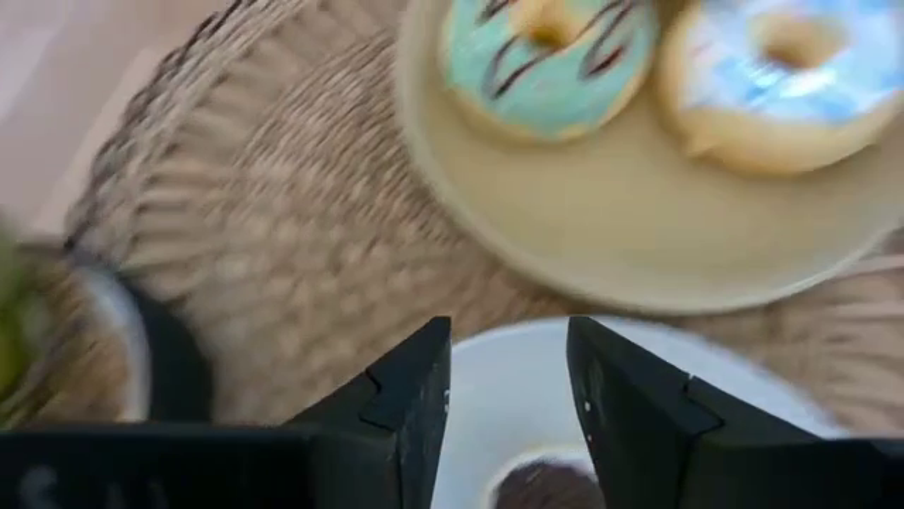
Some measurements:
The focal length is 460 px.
Prompt: Reading the objects left to right like words in a sentence, does the brown mini donut at column 544, row 484 come after or before the white-yellow donut at column 783, row 64?
Response: Before

Prompt: If my eyes are on the green donut at column 548, row 51 and I'm where the camera is, should I glance right or left to spot the white-yellow donut at column 783, row 64?
Response: Right

Prompt: Treating the picture as a map oriented with south at the top, which is further south: the brown mini donut at column 544, row 484 or the white-yellow donut at column 783, row 64?
Response: The white-yellow donut

